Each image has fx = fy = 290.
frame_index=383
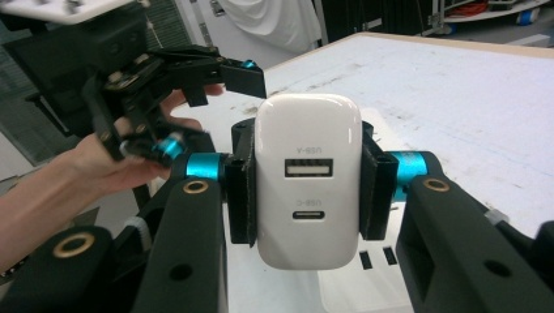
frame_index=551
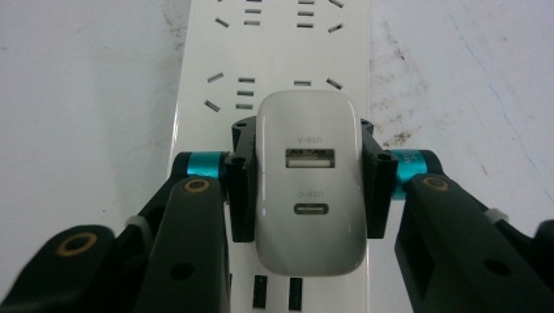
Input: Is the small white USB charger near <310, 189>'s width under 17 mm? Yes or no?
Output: no
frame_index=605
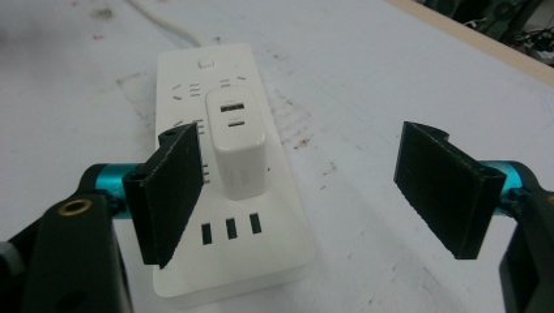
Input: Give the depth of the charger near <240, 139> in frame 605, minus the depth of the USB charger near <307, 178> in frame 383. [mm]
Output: 48
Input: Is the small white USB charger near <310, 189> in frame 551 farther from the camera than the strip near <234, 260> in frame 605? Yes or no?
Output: no
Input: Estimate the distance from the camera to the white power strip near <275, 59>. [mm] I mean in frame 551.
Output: 131
